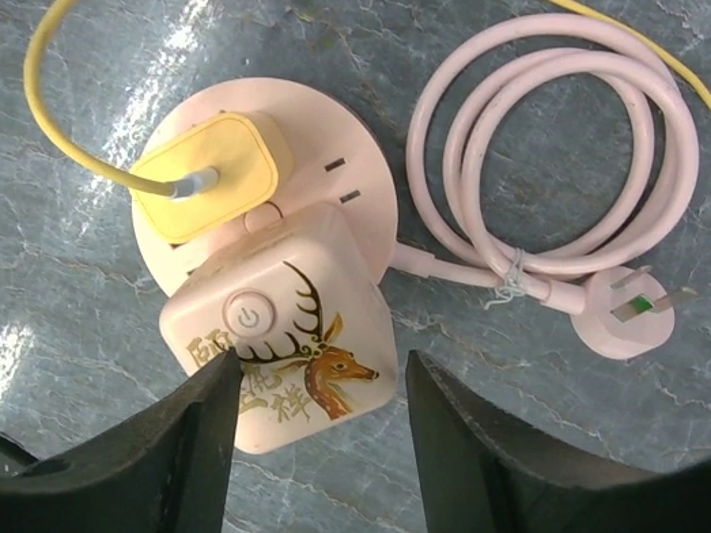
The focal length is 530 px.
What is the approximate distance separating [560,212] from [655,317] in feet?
0.179

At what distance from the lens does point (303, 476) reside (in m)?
0.265

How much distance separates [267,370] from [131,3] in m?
0.154

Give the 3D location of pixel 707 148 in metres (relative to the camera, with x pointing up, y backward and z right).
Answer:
(0.046, -0.218, 0.140)

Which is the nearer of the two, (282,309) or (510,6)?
(282,309)

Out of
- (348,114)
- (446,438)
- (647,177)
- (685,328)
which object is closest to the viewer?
(446,438)

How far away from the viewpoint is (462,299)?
237 millimetres

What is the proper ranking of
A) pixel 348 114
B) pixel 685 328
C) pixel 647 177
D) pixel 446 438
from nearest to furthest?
pixel 446 438 < pixel 348 114 < pixel 647 177 < pixel 685 328

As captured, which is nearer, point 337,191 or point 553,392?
point 337,191

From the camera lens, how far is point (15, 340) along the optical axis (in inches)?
9.62

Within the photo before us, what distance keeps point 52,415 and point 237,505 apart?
0.105 metres

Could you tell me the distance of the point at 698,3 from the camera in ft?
0.667

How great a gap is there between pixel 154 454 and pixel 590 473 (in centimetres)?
6.1

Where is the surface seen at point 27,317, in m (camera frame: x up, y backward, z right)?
(-0.024, -0.241, -0.154)

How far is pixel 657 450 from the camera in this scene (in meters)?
0.258

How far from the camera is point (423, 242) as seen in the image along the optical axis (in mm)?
230

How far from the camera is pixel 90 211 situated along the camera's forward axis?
22.6cm

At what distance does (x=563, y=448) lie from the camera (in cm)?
8.3

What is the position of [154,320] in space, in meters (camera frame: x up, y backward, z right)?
(-0.025, -0.241, -0.093)

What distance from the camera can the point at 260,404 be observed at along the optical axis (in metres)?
0.153

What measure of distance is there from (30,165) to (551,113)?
8.50 inches

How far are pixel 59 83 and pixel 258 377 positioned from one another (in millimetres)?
153

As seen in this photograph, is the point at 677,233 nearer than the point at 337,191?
No
